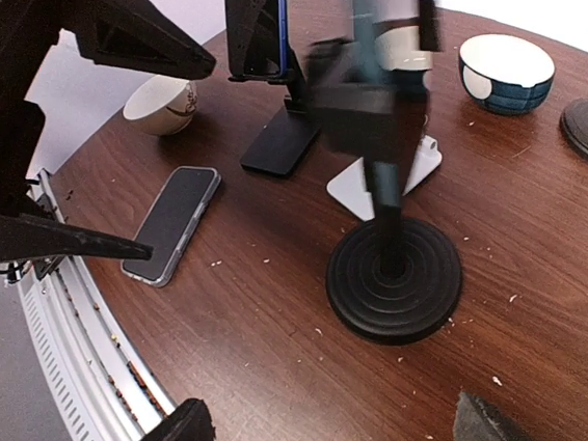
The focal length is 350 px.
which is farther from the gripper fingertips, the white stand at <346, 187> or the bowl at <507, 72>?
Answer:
The bowl.
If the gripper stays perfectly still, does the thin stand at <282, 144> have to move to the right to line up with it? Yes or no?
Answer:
Yes.
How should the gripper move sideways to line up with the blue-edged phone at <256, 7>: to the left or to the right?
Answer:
Left.
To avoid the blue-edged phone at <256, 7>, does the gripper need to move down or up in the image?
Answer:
Down.
